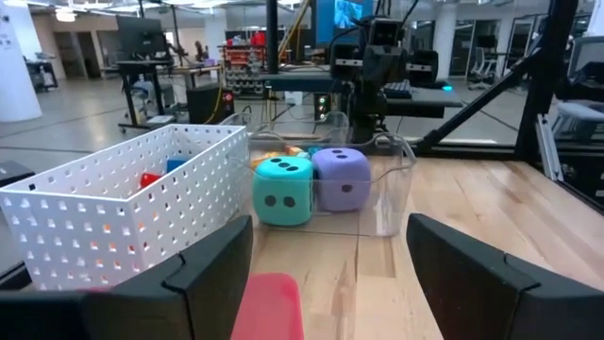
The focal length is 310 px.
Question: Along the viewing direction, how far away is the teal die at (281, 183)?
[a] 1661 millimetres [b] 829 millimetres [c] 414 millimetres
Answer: [c] 414 millimetres

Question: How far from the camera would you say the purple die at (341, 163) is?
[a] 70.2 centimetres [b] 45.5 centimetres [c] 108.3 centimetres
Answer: [b] 45.5 centimetres

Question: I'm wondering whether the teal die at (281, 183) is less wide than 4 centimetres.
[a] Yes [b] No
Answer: [b] No

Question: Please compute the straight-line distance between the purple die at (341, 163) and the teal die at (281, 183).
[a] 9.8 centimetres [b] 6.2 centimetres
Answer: [a] 9.8 centimetres

